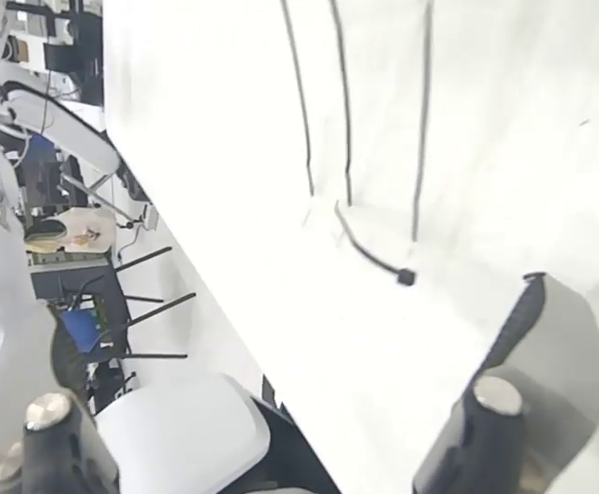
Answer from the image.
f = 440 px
[request] What is the depth value of the surface at (271, 26) (inches)?
[reply] 10
[request] ok so the surface at (175, 308) and the surface at (441, 157), which one is further away from the camera in this shot
[reply] surface at (175, 308)
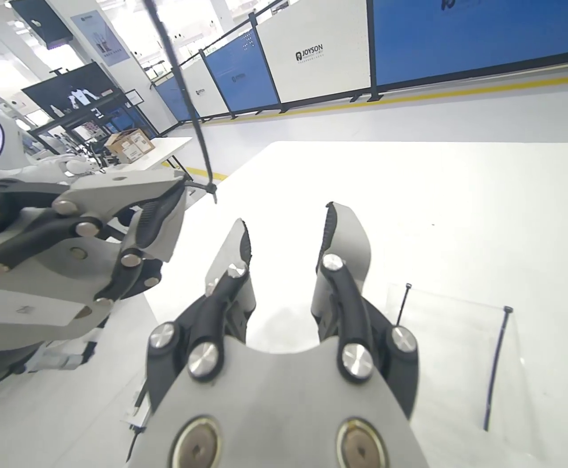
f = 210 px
[request] What is the depth value of the surface at (455, 125) (inches)?
[reply] 56
[request] ok so the surface at (450, 86) and the surface at (115, 79), which one is further away from the camera in this shot
[reply] surface at (115, 79)
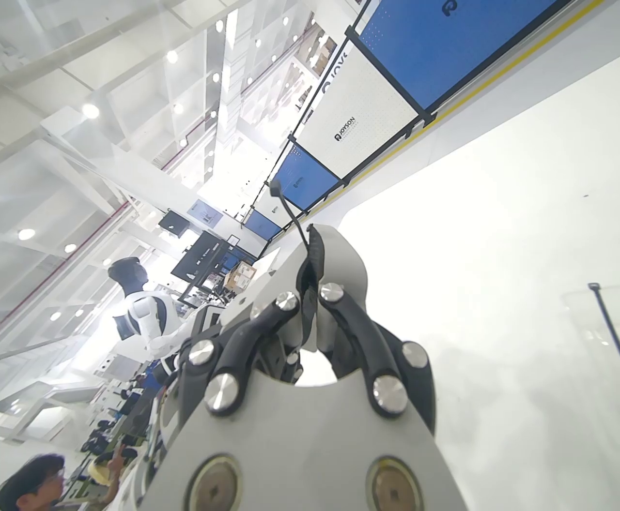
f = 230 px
[request] What is the depth value of the surface at (85, 95) (inches)?
[reply] 112
[request] ok so the surface at (252, 87) and the surface at (125, 137), which one is further away from the camera in this shot
[reply] surface at (252, 87)
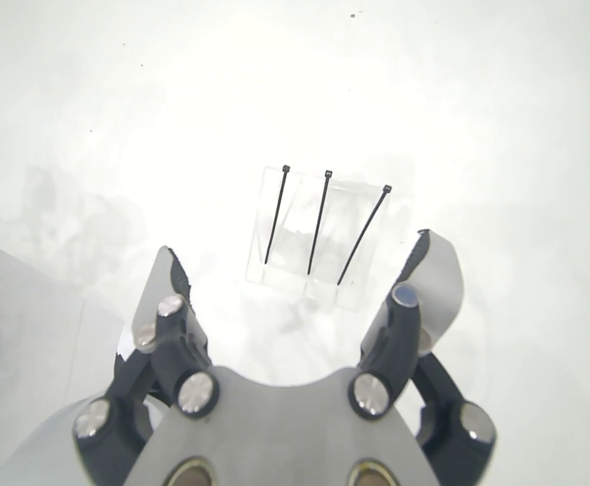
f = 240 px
[request] What is the depth value of the surface at (170, 74) (inches)?
[reply] 8
[request] ok so the surface at (409, 44) and the surface at (224, 50), which one is further away from the camera in this shot
[reply] surface at (224, 50)
